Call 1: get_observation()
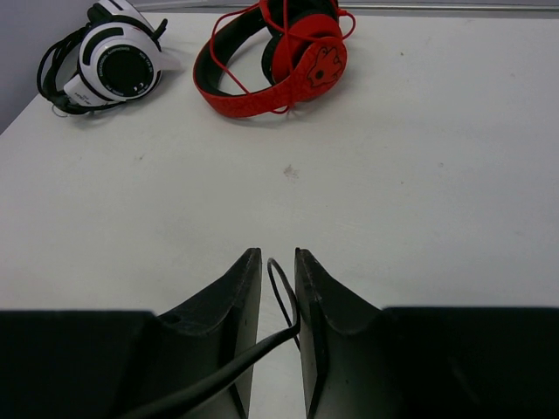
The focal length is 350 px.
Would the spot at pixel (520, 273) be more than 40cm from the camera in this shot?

Nope.

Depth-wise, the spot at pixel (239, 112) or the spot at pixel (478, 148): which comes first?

The spot at pixel (478, 148).

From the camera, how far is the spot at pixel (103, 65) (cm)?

40.9cm.

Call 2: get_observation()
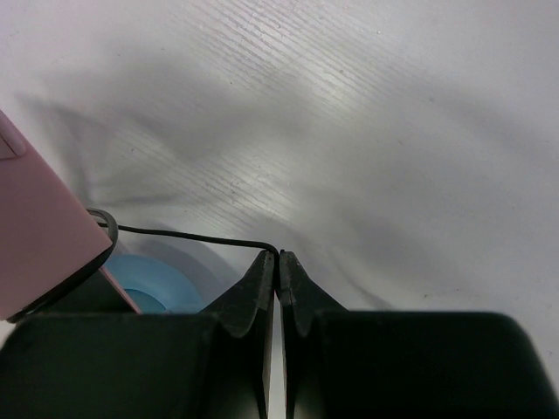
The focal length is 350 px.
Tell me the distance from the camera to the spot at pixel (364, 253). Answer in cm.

20.3cm.

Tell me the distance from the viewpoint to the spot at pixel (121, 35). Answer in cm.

20.1cm.

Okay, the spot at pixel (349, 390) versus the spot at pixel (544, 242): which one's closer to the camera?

The spot at pixel (349, 390).

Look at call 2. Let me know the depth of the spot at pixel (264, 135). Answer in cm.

19.8cm.

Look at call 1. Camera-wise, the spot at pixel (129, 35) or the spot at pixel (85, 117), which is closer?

The spot at pixel (129, 35).

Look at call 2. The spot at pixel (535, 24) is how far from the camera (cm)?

15.8cm.

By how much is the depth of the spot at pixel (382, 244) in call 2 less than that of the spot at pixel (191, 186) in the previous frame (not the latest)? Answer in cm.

17.4cm.

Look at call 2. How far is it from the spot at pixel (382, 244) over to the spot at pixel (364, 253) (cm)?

1.1cm.

